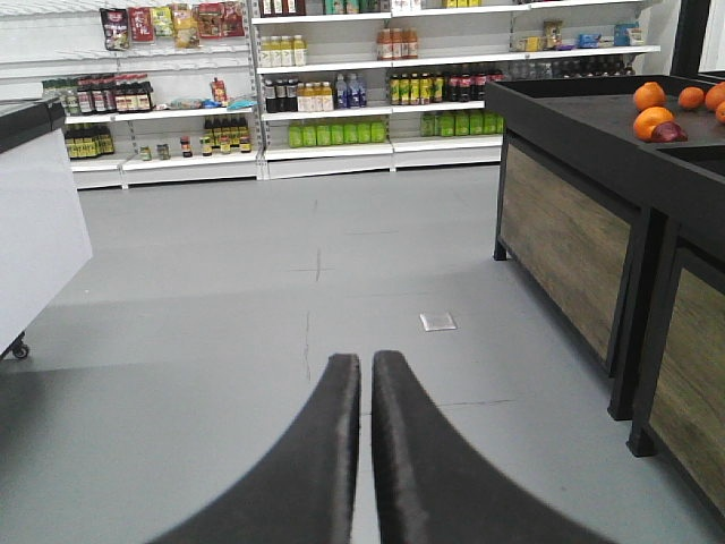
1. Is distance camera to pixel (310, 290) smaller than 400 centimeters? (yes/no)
yes
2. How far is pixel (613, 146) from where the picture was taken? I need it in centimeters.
127.7 centimeters
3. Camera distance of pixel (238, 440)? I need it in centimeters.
151.1 centimeters
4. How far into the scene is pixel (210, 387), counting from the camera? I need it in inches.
68.3 inches
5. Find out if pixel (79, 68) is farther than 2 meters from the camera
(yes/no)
yes
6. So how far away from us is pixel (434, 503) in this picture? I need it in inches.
2.6 inches
